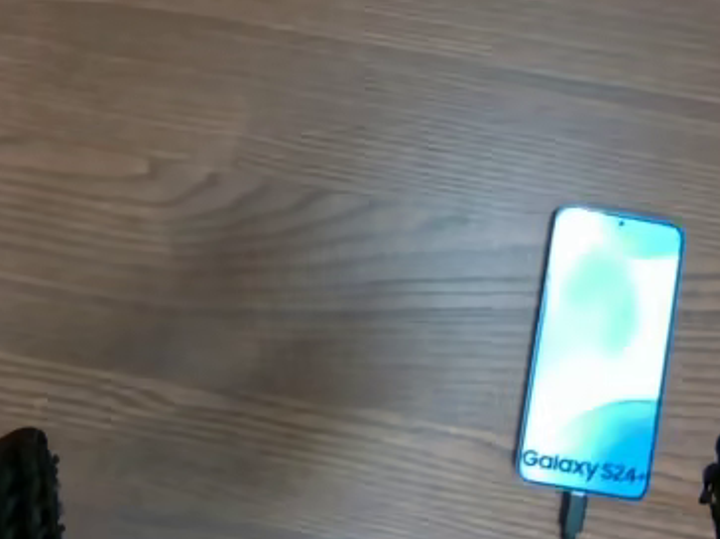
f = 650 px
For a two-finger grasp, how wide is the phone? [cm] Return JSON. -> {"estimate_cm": 7.5}
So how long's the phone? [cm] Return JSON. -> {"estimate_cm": 15.6}
